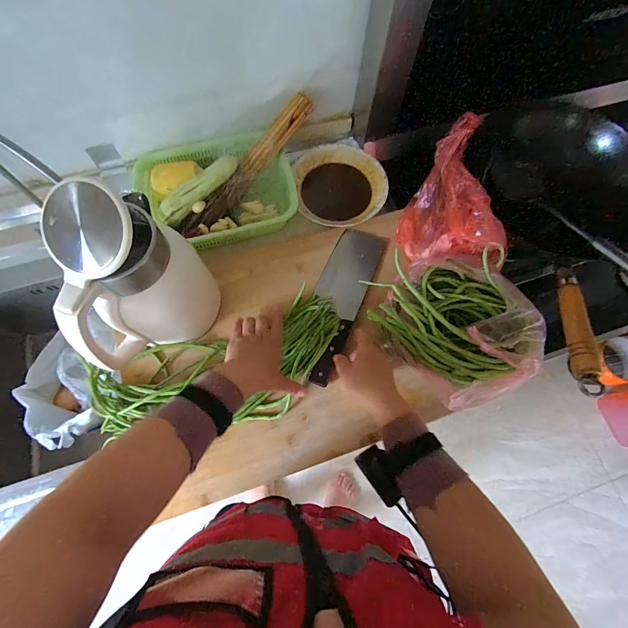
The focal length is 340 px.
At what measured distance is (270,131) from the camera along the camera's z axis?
60.5 centimetres

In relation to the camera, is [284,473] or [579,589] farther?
[579,589]

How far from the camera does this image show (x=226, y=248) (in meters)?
0.619

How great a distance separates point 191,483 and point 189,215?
1.477 feet

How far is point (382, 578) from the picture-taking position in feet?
1.043

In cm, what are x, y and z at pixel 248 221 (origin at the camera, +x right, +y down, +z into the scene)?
(-12.5, -17.7, 63.9)

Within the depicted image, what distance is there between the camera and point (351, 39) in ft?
1.859

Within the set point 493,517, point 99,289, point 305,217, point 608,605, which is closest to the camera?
point 493,517

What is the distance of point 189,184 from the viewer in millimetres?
595

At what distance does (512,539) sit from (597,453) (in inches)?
50.82

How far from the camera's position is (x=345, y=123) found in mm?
702

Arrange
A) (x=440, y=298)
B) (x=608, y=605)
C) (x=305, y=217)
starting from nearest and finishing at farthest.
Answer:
(x=440, y=298) → (x=305, y=217) → (x=608, y=605)

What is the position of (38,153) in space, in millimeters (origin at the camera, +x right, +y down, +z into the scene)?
(-493, -287, 600)

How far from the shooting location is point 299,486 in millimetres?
1176

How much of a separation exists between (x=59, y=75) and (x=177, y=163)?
196 mm

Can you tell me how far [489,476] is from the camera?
4.042 ft

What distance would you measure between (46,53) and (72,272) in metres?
0.389

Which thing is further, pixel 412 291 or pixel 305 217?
pixel 305 217

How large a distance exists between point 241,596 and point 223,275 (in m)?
0.463

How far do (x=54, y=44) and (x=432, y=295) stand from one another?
0.665 metres

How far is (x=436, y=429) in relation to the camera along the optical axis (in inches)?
53.63

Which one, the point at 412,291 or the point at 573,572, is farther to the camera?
the point at 573,572

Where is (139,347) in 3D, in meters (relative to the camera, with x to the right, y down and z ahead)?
(-0.261, 0.050, 0.502)
